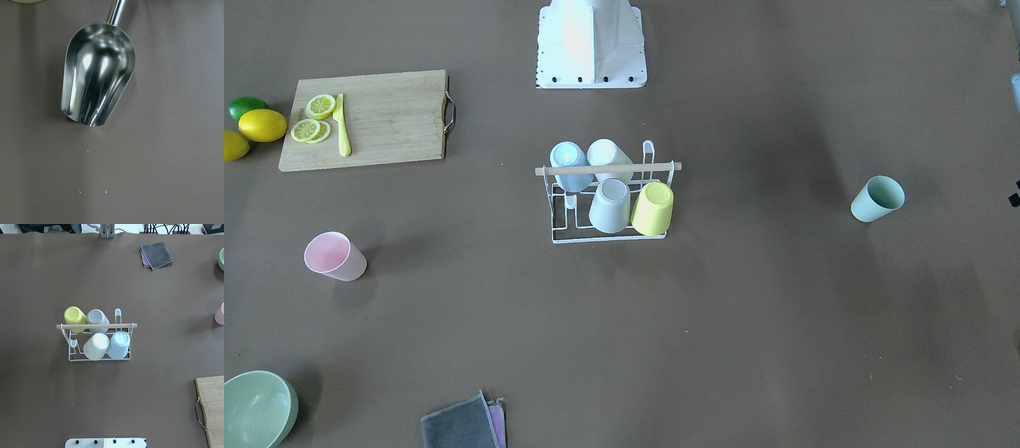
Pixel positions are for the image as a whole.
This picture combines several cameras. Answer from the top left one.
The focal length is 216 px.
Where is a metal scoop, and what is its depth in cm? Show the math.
Position in the image: (97, 75)
Edges: (92, 126), (104, 22)
Span in pixels = √((104 − 92)² + (126 − 22)²) = 105 px
Real span ≈ 14.6 cm
Depth = focal length × real span ÷ span in pixels = 216 × 14.6 ÷ 105 = 30.0 cm
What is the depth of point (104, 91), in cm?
31.6
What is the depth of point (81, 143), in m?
0.33
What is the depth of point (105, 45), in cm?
31.0
